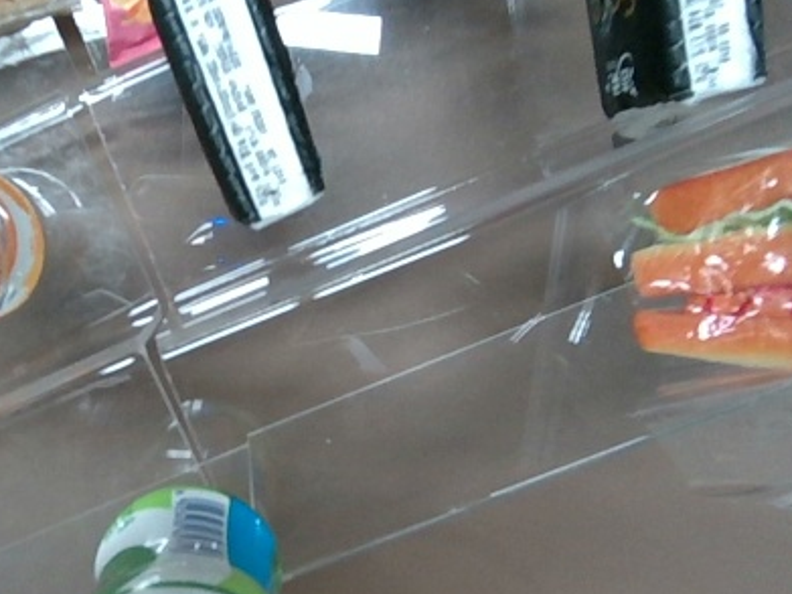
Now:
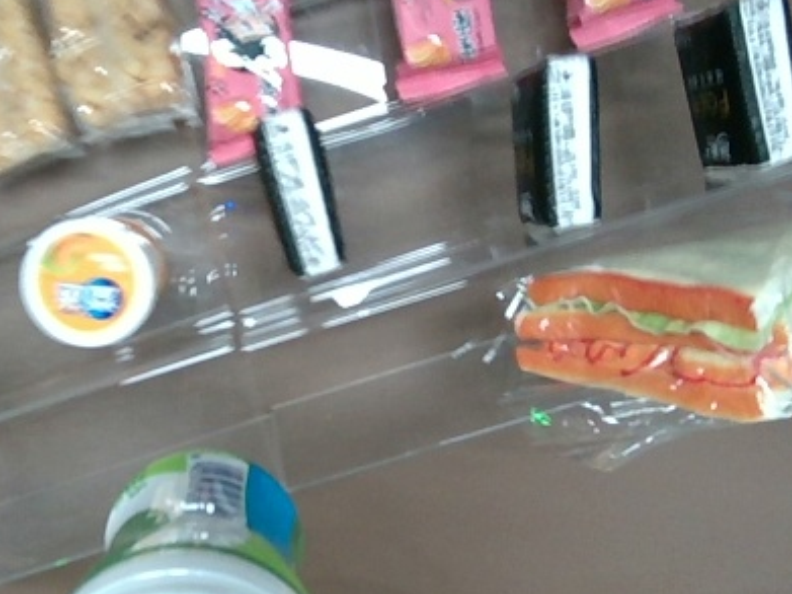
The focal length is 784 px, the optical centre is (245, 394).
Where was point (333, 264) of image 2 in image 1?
[302, 197]
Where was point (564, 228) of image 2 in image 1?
[700, 100]
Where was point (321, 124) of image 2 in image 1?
[279, 20]
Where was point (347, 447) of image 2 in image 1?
[358, 481]
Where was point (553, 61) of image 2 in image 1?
out of view
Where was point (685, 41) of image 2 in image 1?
out of view
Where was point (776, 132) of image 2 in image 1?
out of view
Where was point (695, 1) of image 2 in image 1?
out of view
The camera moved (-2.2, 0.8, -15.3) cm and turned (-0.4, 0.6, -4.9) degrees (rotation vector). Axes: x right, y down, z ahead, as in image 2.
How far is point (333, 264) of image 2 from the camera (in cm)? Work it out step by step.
Match in image 1: (302, 197)
Lens distortion: small
With the camera's turn undone = (302, 197) rotated by (0.4, -0.6, 4.9) degrees = (311, 197)
Shift in y = 197 - 264 = -67 px
Pixels from centre = 197 - 394 = -197 px
Depth = (focal length * move down - pixels from centre * move ahead) / shift = (784 * 0.8 - (-197) * (-15.3)) / (-67) = (627.2 - 3014.1) / (-67) = -2386.9 / (-67) = 35.6 cm
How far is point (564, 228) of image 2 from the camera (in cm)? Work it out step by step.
Match in image 1: (700, 100)
Lens distortion: small
With the camera's turn undone = (700, 100) rotated by (0.4, -0.6, 4.9) degrees = (714, 135)
Shift in x = 714 - 564 = 150 px
Pixels from centre = 714 - 245 = 469 px
Depth = (focal length * move right - pixels from centre * move ahead) / shift = (784 * (-2.2) - 469 * (-15.3)) / 150 = (-1724.8 - (-7175.7)) / 150 = 5450.9 / 150 = 36.3 cm
